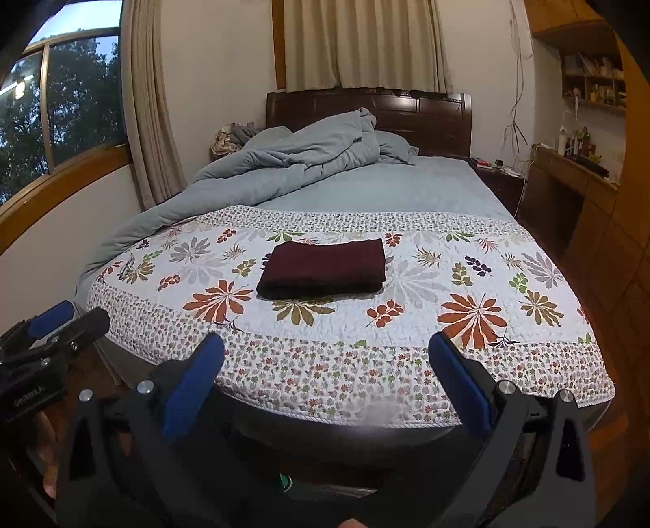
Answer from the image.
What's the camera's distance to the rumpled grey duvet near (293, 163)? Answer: About 127.9cm.
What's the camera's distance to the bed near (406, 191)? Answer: About 112.2cm.
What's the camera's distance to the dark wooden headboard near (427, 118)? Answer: About 164.4cm.
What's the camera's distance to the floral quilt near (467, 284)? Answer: About 55.9cm.
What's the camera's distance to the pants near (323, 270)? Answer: About 57.1cm.
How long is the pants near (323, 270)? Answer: It's about 29.8cm long.
